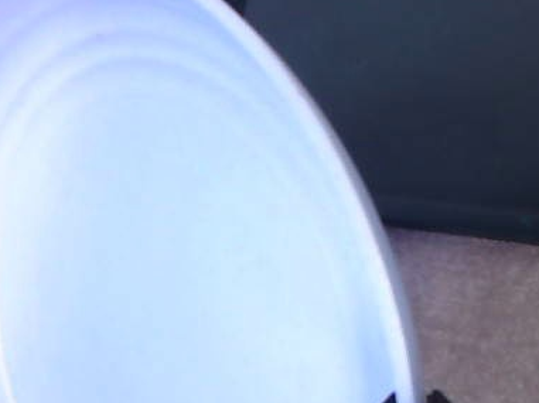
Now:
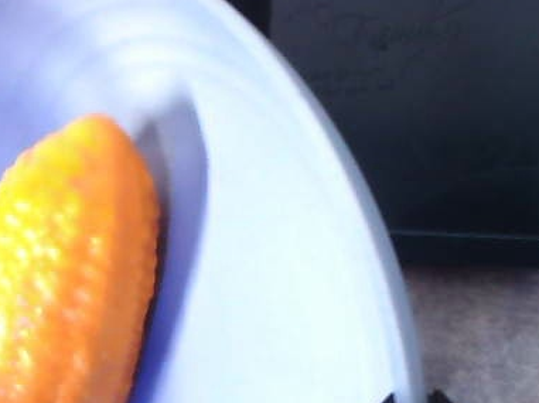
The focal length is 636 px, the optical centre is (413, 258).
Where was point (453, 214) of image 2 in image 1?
[394, 187]
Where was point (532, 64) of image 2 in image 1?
[469, 92]
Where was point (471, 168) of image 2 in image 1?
[413, 156]
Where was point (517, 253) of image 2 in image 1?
[440, 218]
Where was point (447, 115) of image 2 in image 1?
[400, 117]
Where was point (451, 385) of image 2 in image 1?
hidden
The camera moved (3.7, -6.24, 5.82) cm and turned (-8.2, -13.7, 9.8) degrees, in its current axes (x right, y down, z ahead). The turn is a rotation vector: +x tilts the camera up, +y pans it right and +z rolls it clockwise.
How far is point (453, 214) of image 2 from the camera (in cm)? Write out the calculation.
Match in image 1: (394, 187)
Lens distortion: small
Without the rotation = (394, 187) rotated by (8.2, 13.7, -9.8) degrees = (528, 81)
Disparity in y = 81 - 214 = -133 px
Pixels from centre = 81 - 258 = -177 px
Depth = (focal length * move down - pixels from centre * move ahead) / disparity = (636 * (-6.24) - (-177) * 5.82) / (-133) = (-3968.64 - (-1030.14)) / (-133) = -2938.5 / (-133) = 22.1 cm
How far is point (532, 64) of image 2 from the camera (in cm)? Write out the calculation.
Match in image 1: (469, 92)
Lens distortion: small
Without the rotation = (469, 92) rotated by (8.2, 13.7, -9.8) degrees = (594, -42)
Disparity in y = -42 - 64 = -106 px
Pixels from centre = -42 - 258 = -300 px
Depth = (focal length * move down - pixels from centre * move ahead) / disparity = (636 * (-6.24) - (-300) * 5.82) / (-106) = (-3968.64 - (-1746)) / (-106) = -2222.64 / (-106) = 21.0 cm
